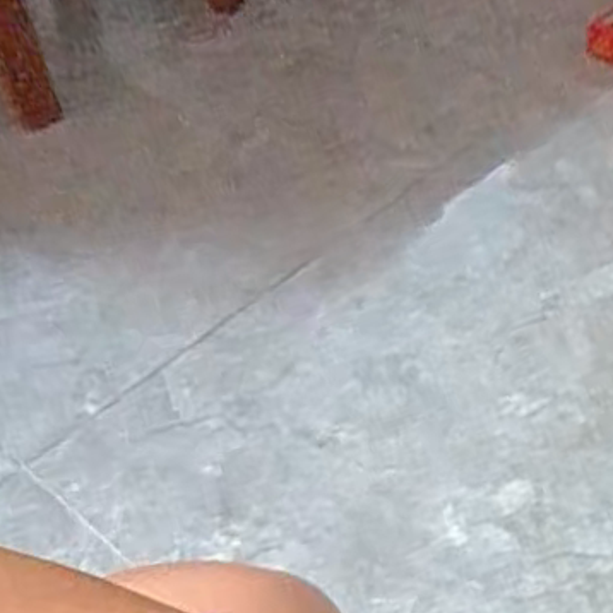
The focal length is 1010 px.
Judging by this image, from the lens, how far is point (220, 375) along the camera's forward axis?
3.326 feet

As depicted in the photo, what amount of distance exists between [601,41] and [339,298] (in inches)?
24.42

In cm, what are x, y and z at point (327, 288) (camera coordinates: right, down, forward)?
(2.4, -1.9, 109.5)

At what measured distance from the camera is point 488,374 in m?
0.99

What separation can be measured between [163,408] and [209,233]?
25.4 cm

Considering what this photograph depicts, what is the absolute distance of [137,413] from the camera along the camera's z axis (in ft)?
3.20

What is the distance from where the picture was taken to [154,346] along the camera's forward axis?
1.02 m

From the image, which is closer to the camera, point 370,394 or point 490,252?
point 370,394

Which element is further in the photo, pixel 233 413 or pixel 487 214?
pixel 487 214

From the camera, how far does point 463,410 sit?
0.95 m

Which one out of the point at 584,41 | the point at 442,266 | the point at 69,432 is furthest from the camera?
the point at 584,41

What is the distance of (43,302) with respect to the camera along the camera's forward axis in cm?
109.3

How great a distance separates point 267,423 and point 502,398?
22.8 cm

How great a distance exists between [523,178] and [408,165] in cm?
14.1

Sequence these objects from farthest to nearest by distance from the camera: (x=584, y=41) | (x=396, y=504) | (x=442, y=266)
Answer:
1. (x=584, y=41)
2. (x=442, y=266)
3. (x=396, y=504)

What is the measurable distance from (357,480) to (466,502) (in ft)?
0.34

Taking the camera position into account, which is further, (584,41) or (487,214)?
(584,41)

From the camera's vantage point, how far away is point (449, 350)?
3.315ft

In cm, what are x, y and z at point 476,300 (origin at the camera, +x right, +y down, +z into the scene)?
(18.2, -0.6, 106.5)

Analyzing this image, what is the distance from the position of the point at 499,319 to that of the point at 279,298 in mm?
236

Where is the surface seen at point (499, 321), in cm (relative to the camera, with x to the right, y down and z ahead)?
(20.2, 1.5, 104.2)

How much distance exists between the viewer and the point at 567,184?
1213 mm

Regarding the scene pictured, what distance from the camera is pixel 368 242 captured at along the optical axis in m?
1.14
